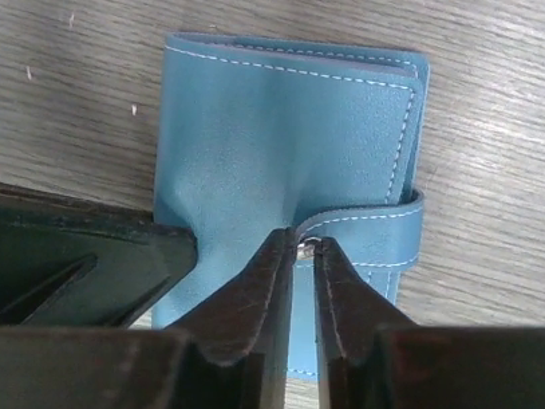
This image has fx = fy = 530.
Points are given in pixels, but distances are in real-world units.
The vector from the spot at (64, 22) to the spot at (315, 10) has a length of 77 mm.
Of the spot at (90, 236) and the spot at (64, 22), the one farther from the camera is the spot at (64, 22).
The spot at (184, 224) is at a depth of 164 mm.
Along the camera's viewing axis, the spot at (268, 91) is 146 mm out.
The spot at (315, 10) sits 152 mm from the camera.
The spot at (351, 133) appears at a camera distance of 146 mm.
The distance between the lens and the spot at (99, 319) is 147 mm.
